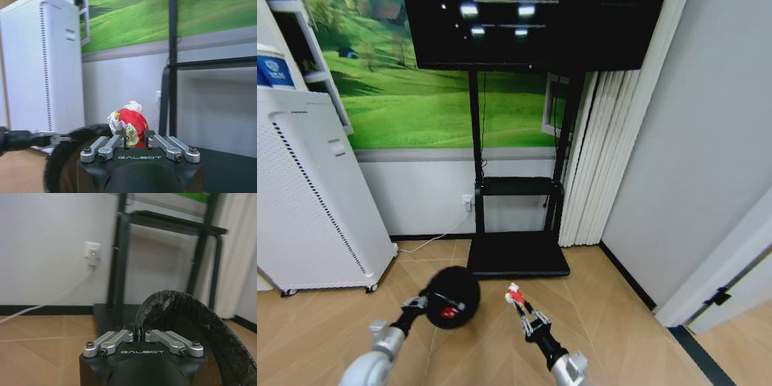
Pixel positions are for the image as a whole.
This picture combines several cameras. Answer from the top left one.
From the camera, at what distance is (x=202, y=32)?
3.085 ft

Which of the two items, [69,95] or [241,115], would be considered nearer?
[241,115]

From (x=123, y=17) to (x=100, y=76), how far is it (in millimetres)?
510

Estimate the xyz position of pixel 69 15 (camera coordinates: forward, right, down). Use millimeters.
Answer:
(1081, -394, -569)

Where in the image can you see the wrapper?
(129, 124)

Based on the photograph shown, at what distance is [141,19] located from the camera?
1.124 metres

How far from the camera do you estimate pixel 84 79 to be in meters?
1.468

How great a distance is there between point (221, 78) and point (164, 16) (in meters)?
0.540

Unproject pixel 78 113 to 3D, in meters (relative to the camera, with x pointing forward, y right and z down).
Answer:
(1.181, -0.361, 0.118)

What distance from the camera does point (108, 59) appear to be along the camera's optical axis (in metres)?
1.306

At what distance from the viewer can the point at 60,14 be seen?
40.10 inches

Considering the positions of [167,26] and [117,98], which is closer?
[167,26]

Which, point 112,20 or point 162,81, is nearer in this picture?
point 162,81

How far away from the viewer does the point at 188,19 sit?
971 millimetres

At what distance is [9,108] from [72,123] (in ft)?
1.890

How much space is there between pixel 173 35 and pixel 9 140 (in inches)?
35.33

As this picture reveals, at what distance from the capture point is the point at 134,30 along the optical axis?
1.162m

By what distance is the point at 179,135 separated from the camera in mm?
1069
